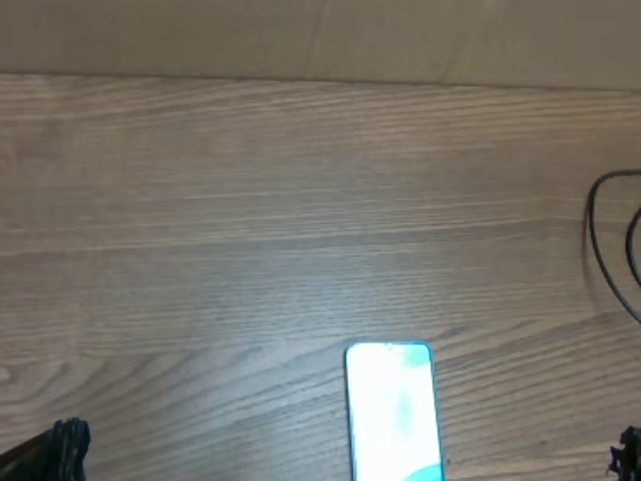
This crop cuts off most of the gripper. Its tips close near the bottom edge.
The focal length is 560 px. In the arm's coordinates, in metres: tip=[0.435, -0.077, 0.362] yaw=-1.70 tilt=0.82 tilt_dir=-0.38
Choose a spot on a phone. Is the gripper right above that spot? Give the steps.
Phone: at (398, 480)
Going straight down, the gripper lands at: (230, 457)
Error right in the picture ≈ 0.133 m
Error up in the picture ≈ -0.016 m
Picture right, in the arm's axes = (cos(yaw), sin(yaw)) = (cos(-1.70), sin(-1.70)) = (-0.129, -0.992)
Picture up, in the arm's axes = (-sin(yaw), cos(yaw)) = (0.992, -0.129)
Move = error right · picture right + error up · picture up = 0.133 · (-0.129, -0.992) + (-0.016) · (0.992, -0.129) = (-0.033, -0.130) m
Target = tip + move = (0.435, -0.077) + (-0.033, -0.130) = (0.402, -0.207) m
Distance to move = √((-0.033)² + (-0.130)²) = 0.134 m
Lined up (within 0.02 m)? 0.134 ≥ 0.02, so no
